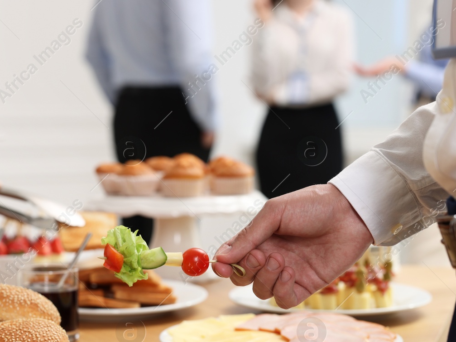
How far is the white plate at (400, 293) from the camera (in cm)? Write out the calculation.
Edges: (234, 302), (431, 298)
Physical size ~ 24.7 cm
Size in the image = sqrt((431 - 234)**2 + (302 - 298)**2) = 197 px
Focal length ~ 1640 px
Distance = focal length * physical size / size in the image = 1640 * 24.7 / 197 = 205.6 cm
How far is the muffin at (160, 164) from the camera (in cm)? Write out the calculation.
Edges: (146, 159), (170, 168)
Physical size ~ 4.4 cm
Size in the image = sqrt((170 - 146)**2 + (168 - 159)**2) = 26 px
Distance = focal length * physical size / size in the image = 1640 * 4.4 / 26 = 277.5 cm
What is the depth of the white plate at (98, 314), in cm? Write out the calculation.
Edges: (78, 313), (205, 289)
Physical size ~ 15.8 cm
Size in the image = sqrt((205 - 78)**2 + (313 - 289)**2) = 129 px
Distance = focal length * physical size / size in the image = 1640 * 15.8 / 129 = 200.9 cm
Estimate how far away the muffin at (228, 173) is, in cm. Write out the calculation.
Edges: (208, 175), (254, 175)
Physical size ~ 7.3 cm
Size in the image = 254 - 208 = 46 px
Distance = focal length * physical size / size in the image = 1640 * 7.3 / 46 = 260.3 cm
